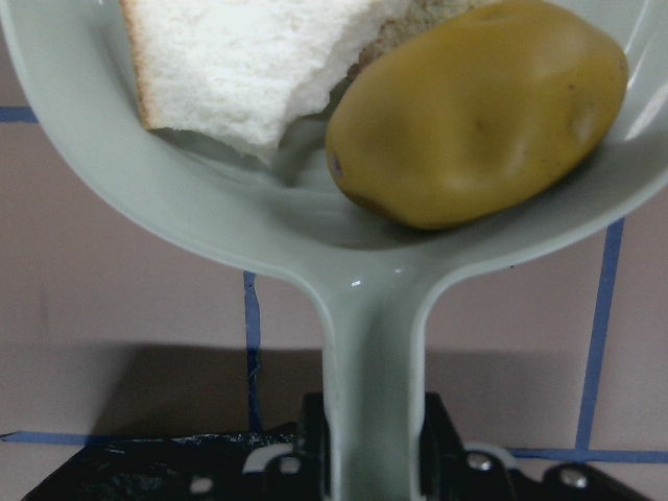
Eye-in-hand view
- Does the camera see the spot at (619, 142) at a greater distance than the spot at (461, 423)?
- No
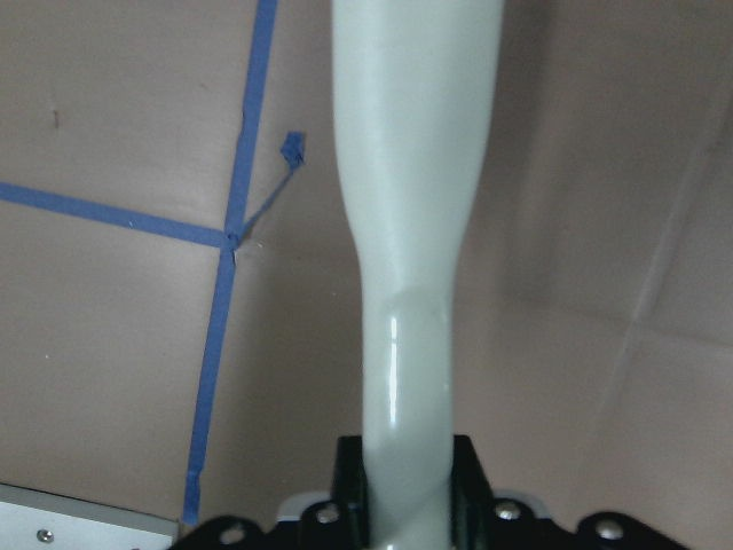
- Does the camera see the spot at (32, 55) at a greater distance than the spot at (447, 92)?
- Yes
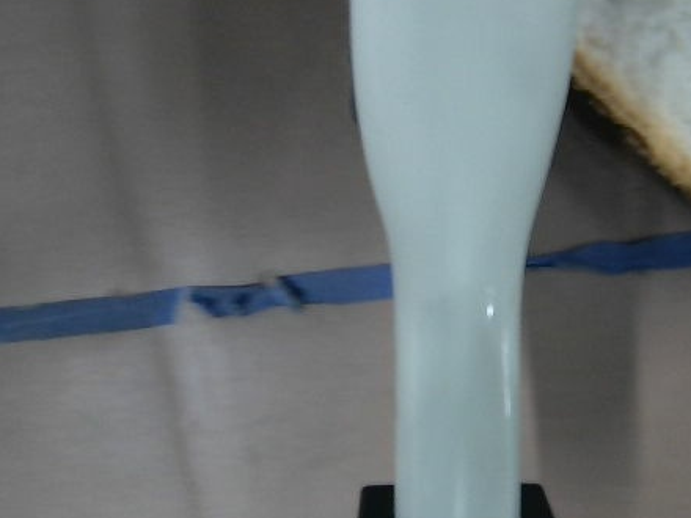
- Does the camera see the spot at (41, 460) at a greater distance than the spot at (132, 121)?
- Yes
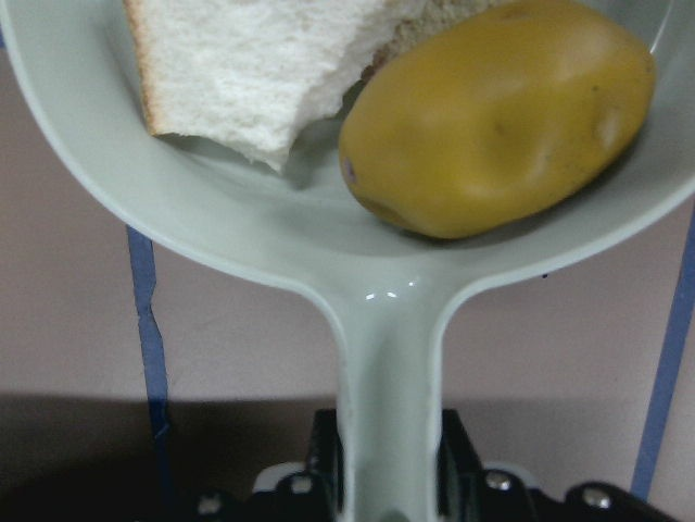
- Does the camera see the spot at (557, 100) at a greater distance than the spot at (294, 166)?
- No
